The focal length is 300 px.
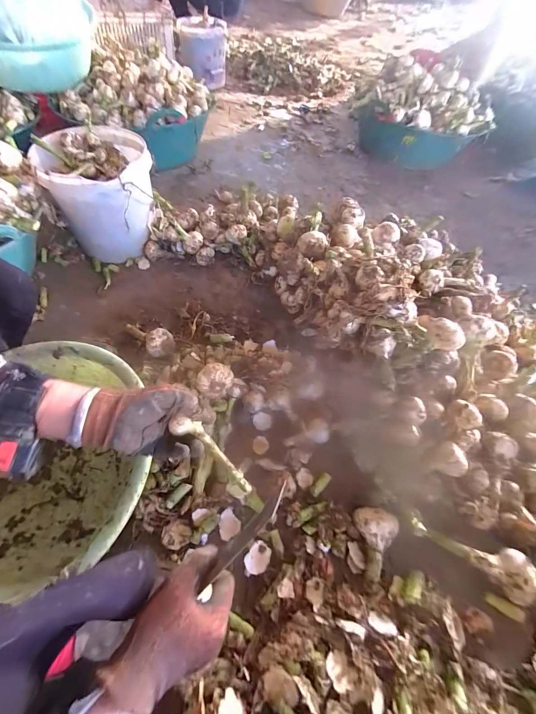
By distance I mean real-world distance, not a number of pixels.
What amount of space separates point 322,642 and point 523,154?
180.9 centimetres

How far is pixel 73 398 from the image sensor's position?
31.6 cm

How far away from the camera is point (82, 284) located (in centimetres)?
73.0

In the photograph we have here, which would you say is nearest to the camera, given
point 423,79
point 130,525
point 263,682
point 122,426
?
point 122,426

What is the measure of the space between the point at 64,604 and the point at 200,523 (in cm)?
29.5

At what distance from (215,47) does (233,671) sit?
1999mm

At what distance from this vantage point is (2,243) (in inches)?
21.44

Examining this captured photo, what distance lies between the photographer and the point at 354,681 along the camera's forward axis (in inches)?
15.61

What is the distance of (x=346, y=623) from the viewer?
1.397 feet

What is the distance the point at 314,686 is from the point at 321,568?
0.12 metres

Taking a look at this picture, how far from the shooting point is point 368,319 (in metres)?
0.51

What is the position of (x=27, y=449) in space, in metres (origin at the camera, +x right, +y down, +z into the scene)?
(-0.228, 0.086, 0.284)

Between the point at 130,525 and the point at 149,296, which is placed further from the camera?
the point at 149,296

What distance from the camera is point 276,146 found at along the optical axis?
48.49 inches

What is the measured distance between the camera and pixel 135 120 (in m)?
0.86

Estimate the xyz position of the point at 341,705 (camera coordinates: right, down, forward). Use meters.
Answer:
(0.081, 0.394, 0.381)

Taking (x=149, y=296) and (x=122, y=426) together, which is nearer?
(x=122, y=426)

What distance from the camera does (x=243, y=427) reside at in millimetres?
587

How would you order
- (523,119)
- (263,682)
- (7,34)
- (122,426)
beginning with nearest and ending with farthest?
(122,426), (263,682), (7,34), (523,119)

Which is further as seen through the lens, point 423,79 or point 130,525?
point 423,79

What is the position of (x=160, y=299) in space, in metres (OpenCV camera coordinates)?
(-0.268, -0.147, 0.732)

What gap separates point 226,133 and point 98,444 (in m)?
1.46

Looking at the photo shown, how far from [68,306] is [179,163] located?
0.73 m
